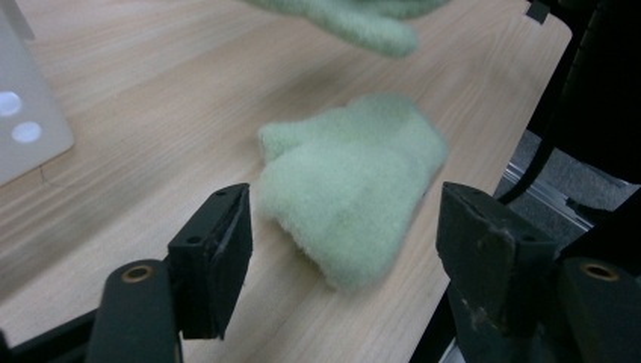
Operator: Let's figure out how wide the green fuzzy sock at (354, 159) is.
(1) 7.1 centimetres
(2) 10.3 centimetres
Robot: (1) 7.1 centimetres
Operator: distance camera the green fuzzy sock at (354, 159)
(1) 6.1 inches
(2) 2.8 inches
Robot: (1) 6.1 inches
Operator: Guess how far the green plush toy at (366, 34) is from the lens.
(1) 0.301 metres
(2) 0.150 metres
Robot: (2) 0.150 metres
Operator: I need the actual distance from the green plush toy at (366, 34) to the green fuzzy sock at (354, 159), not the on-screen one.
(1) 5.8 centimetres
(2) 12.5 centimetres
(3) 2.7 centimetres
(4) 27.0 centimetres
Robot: (1) 5.8 centimetres
